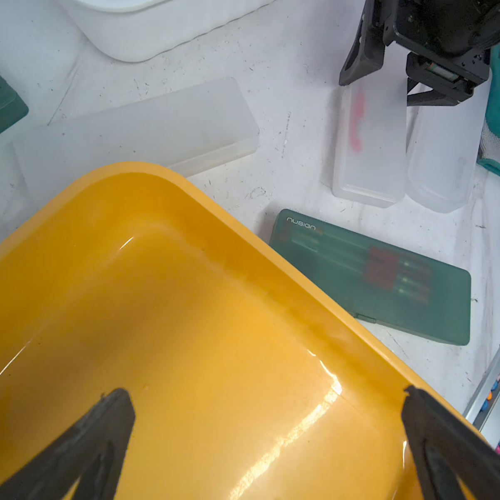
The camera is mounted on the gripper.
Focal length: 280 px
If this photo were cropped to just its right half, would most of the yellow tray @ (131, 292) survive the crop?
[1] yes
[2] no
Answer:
[2]
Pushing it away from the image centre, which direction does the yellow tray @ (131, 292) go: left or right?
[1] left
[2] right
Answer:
[1]
